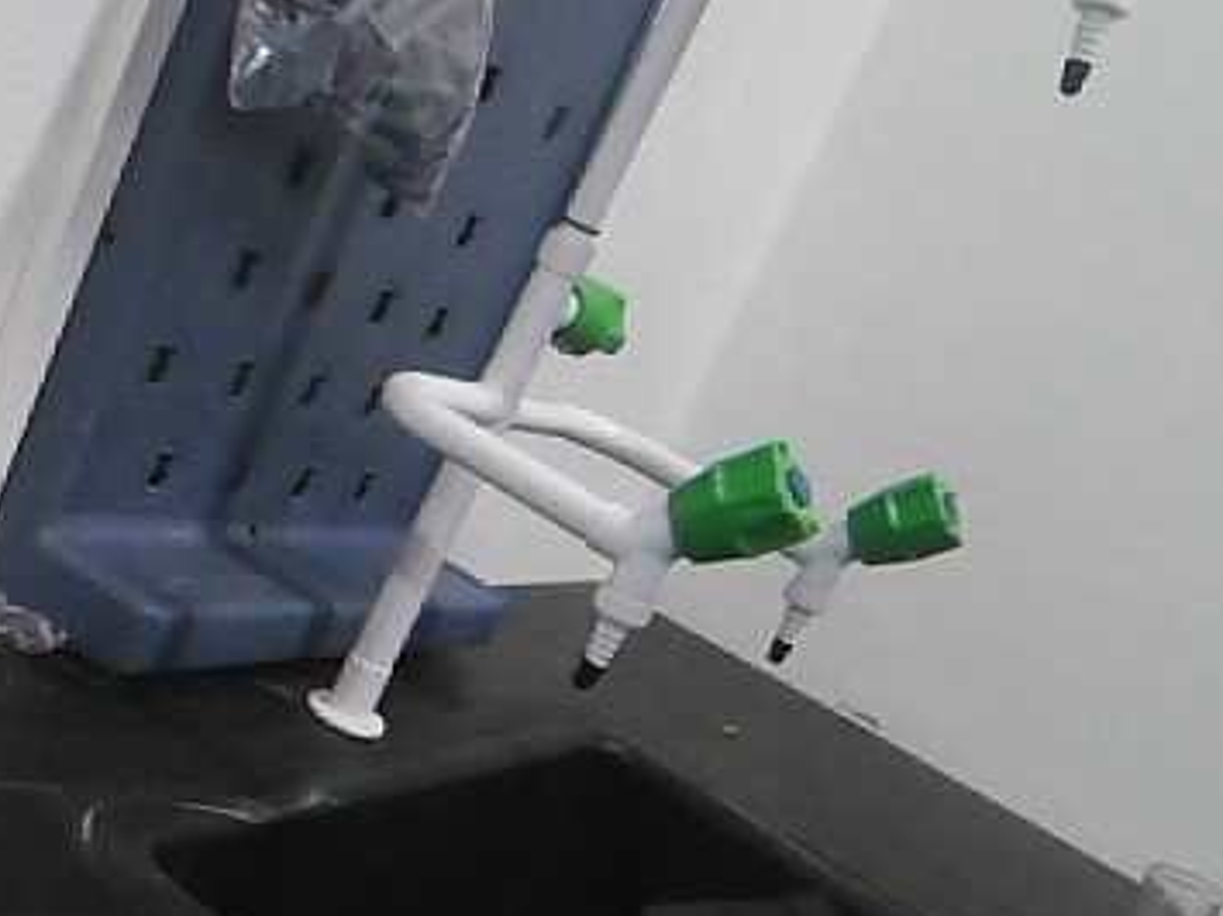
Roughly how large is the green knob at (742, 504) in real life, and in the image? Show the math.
Actual span ≈ 5.3 cm
Edge pixels: (674, 524), (807, 487)
Span in the image = √((807 - 674)² + (524 - 487)²) = 138 px
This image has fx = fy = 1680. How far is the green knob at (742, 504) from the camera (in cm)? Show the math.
Depth = focal length · actual span / span in the image = 1680 · 5.3 / 138 = 64.5 cm
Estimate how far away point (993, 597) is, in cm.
137.7
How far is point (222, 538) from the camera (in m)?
0.926
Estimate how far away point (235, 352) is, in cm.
86.8
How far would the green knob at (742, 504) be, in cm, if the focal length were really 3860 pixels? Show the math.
Depth = focal length · actual span / span in the image = 3860 · 5.3 / 138 = 148.2 cm
